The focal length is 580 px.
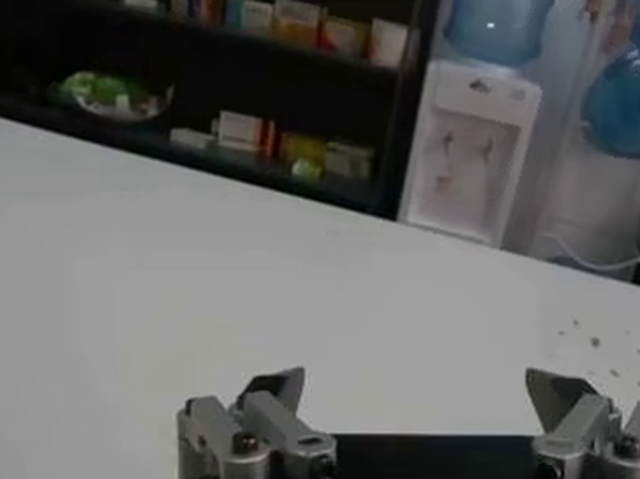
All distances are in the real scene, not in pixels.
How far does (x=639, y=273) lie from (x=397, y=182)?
2.579 feet

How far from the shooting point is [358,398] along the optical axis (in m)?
0.366

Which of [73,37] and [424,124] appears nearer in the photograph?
[424,124]

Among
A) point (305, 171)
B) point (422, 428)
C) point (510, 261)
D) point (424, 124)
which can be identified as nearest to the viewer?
point (422, 428)

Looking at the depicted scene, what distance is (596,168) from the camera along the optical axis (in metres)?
1.773

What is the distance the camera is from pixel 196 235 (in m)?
0.552

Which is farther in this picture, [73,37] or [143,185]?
[73,37]

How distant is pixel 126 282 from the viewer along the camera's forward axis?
458 millimetres

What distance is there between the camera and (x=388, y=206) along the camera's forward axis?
181.0 cm

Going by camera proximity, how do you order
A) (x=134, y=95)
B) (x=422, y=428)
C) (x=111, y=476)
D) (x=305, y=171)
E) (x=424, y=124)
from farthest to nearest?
(x=134, y=95) > (x=305, y=171) > (x=424, y=124) > (x=422, y=428) > (x=111, y=476)

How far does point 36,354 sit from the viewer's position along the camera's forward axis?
37.0 centimetres

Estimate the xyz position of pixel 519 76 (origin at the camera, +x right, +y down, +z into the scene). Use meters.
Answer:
(0.532, -0.435, 1.490)

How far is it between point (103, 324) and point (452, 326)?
10.13 inches

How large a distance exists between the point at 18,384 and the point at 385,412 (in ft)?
0.691

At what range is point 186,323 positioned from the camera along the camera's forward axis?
420mm

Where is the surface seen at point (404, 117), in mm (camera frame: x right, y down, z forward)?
(269, -384, 1798)

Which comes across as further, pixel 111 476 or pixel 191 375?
pixel 191 375

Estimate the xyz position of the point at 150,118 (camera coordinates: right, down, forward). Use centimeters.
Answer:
(-56.5, -40.8, 203.5)

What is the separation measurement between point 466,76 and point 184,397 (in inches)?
50.26

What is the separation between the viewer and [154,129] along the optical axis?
1.994m

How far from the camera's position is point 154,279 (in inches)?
18.43

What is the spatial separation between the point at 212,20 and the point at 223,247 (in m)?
1.562

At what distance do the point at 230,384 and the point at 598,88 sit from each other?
1.380 m
